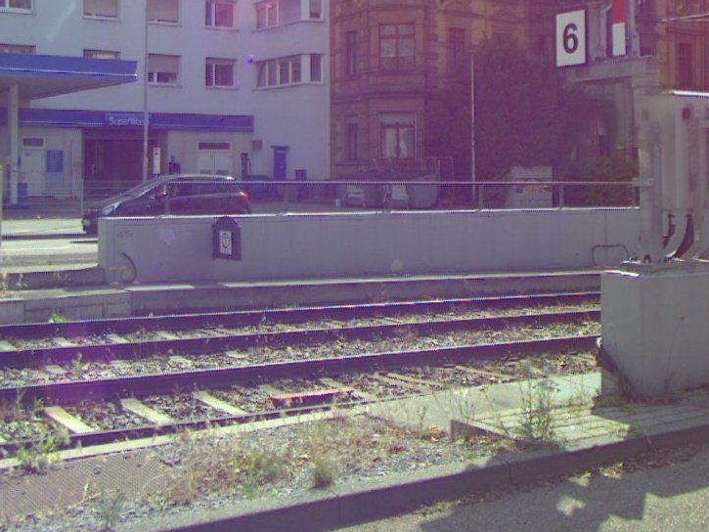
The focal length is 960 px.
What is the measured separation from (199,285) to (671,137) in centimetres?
726

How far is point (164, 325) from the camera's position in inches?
436

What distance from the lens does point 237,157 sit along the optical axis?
43.8 meters

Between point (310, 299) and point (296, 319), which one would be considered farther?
point (310, 299)

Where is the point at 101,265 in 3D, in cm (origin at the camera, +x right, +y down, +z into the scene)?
(-333, 2, 1242)

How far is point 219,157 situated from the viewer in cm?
4676

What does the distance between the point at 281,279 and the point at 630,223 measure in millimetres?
8557

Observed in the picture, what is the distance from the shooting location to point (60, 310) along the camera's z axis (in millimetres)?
11061

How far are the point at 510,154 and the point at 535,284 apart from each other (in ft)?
72.8

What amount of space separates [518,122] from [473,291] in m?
24.3

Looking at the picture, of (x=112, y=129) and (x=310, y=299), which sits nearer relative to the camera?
(x=310, y=299)

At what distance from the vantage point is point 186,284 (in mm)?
12364

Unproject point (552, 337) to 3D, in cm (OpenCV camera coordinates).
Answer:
(205, 70, 1086)

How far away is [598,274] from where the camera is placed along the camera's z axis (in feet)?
57.1

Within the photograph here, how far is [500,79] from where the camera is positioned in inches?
1452

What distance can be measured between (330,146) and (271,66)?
15.9ft

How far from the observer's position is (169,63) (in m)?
44.6

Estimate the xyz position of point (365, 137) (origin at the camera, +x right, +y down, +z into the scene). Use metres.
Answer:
(0.44, -5.45, 42.74)

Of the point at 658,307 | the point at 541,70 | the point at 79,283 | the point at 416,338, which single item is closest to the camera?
the point at 658,307

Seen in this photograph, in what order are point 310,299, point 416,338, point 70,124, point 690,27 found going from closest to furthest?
point 416,338, point 310,299, point 70,124, point 690,27

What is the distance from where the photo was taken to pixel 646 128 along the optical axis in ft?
20.7

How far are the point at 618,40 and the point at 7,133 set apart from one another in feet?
97.8

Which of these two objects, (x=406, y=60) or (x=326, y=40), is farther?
(x=326, y=40)
